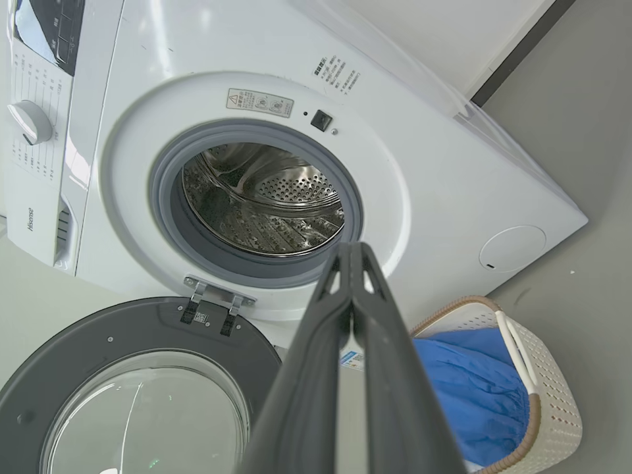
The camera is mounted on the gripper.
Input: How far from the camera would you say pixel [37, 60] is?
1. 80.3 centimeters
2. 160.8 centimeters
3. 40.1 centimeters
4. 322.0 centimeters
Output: 3
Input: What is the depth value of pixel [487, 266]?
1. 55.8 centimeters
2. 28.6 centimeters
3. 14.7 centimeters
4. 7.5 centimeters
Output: 1
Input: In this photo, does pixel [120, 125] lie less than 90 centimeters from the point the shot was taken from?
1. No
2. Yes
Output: 2
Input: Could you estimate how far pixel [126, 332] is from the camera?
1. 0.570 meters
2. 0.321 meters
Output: 1
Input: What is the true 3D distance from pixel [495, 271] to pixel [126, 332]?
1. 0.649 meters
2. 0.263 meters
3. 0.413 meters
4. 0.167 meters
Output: 1
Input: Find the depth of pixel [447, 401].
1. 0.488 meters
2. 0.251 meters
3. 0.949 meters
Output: 1
